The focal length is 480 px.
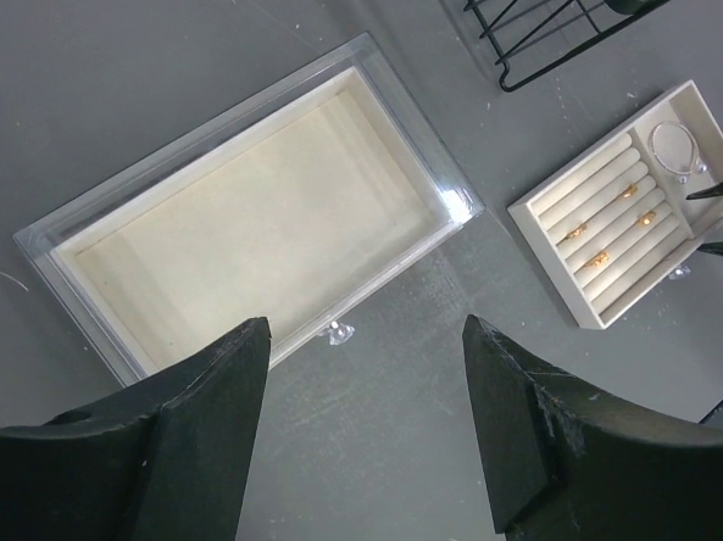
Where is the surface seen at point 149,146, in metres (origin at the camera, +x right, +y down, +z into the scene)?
(-0.159, -0.093, 0.354)

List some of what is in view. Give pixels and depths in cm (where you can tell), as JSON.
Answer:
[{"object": "clear lined box", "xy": [257, 219]}, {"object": "small crystal knob", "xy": [339, 333], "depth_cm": 32.8}, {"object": "hoop", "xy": [672, 146]}]

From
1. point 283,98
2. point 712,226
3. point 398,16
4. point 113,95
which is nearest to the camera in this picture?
point 283,98

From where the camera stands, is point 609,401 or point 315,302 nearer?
point 609,401

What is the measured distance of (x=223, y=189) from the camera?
321 mm

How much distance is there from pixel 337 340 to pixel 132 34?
0.275 metres

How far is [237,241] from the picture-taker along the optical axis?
323 mm

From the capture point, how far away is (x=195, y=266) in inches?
12.40

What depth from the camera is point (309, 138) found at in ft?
1.109

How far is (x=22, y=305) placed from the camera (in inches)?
12.89

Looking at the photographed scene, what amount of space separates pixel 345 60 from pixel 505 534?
0.274 m

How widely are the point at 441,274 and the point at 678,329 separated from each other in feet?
0.852

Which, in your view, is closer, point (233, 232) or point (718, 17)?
point (233, 232)

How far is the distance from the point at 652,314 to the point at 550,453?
1.506 feet

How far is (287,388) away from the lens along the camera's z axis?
1.214ft

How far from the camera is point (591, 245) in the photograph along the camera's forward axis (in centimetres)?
43.0

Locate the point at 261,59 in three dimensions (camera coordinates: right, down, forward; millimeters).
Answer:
(-80, -169, 378)

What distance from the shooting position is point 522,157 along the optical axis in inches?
17.07
